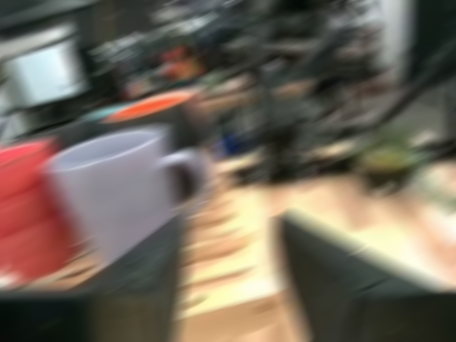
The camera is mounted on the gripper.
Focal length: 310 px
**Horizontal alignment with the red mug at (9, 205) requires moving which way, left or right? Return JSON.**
{"value": "left"}

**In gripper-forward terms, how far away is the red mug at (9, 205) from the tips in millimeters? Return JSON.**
{"value_mm": 107}

